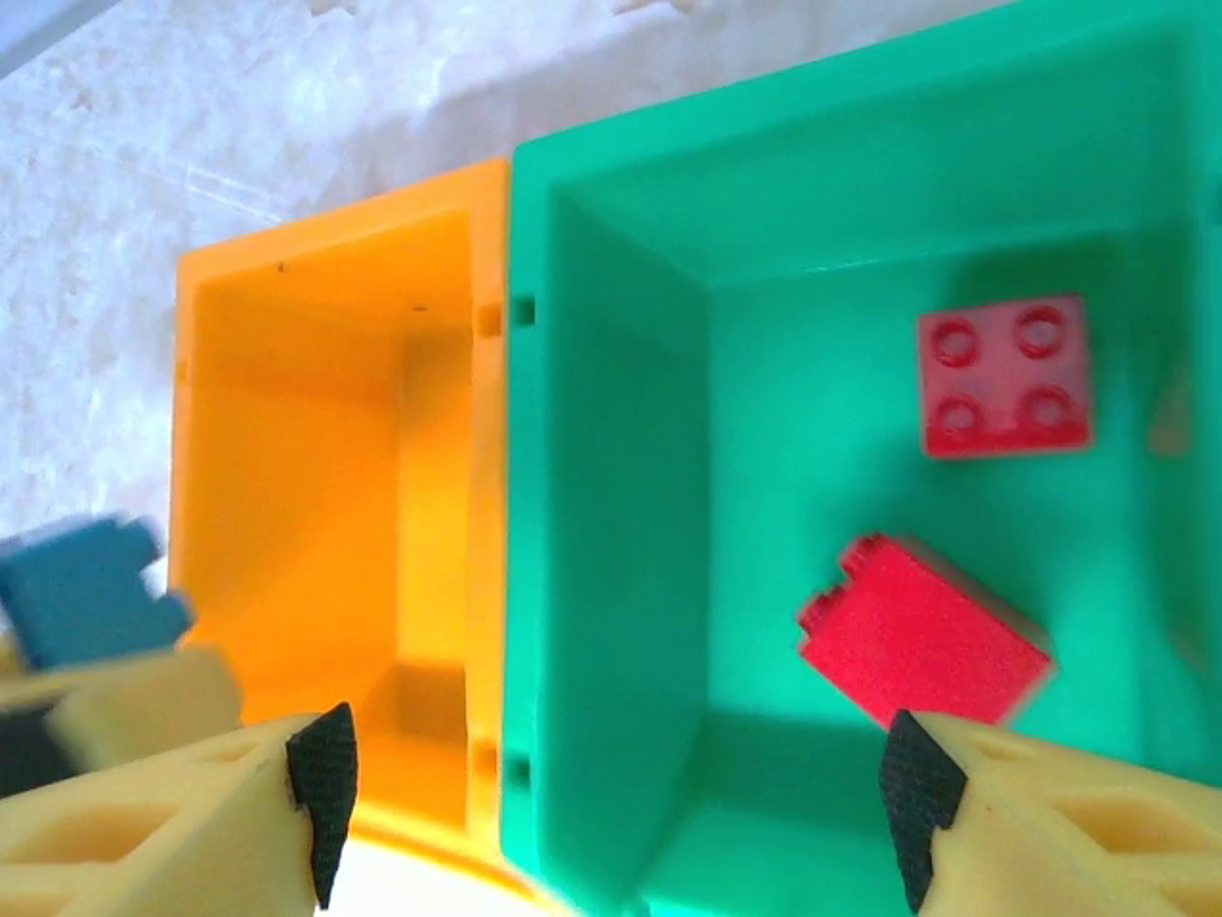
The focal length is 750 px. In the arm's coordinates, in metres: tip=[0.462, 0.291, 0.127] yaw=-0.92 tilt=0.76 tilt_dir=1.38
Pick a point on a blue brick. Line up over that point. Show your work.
Blue brick: pixel (79, 602)
Where the gripper would land: (811, 659)
Offset right in the image ~ -0.111 m
Offset up in the image ~ 0.014 m
Image right, in the arm's axes = (cos(yaw), sin(yaw)) = (cos(-0.92), sin(-0.92)) = (0.606, -0.796)
Image up, in the arm's axes = (-sin(yaw), cos(yaw)) = (0.796, 0.606)
Move = offset right * image right + offset up * image up = -0.111 * (0.606, -0.796) + 0.014 * (0.796, 0.606) = (-0.056, 0.097) m
Target = tip + move = (0.462, 0.291) + (-0.056, 0.097) = (0.406, 0.388) m
Distance to move = sqrt((-0.056)**2 + 0.097**2) = 0.112 m
Lined up to begin with (within 0.02 m)? 0.112 >= 0.02, so no
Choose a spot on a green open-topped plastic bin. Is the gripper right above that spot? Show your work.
Green open-topped plastic bin: pixel (732, 253)
Where the gripper would land: (811, 659)
Offset right in the image ~ -0.019 m
Offset up in the image ~ 0.095 m
Image right, in the arm's axes = (cos(yaw), sin(yaw)) = (cos(-0.92), sin(-0.92)) = (0.606, -0.796)
Image up, in the arm's axes = (-sin(yaw), cos(yaw)) = (0.796, 0.606)
Move = offset right * image right + offset up * image up = -0.019 * (0.606, -0.796) + 0.095 * (0.796, 0.606) = (0.064, 0.073) m
Target = tip + move = (0.462, 0.291) + (0.064, 0.073) = (0.526, 0.364) m
Distance to move = sqrt(0.064**2 + 0.073**2) = 0.097 m
Lined up (within 0.02 m)? 0.097 >= 0.02, so no
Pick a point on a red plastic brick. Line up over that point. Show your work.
Red plastic brick: pixel (1003, 363)
Where the gripper would land: (811, 659)
Offset right in the image ~ 0.038 m
Offset up in the image ~ 0.062 m
Image right, in the arm's axes = (cos(yaw), sin(yaw)) = (cos(-0.92), sin(-0.92)) = (0.606, -0.796)
Image up, in the arm's axes = (-sin(yaw), cos(yaw)) = (0.796, 0.606)
Move = offset right * image right + offset up * image up = 0.038 * (0.606, -0.796) + 0.062 * (0.796, 0.606) = (0.072, 0.007) m
Target = tip + move = (0.462, 0.291) + (0.072, 0.007) = (0.534, 0.298) m
Distance to move = sqrt(0.072**2 + 0.007**2) = 0.072 m
Lined up to begin with (within 0.02 m)? 0.072 >= 0.02, so no
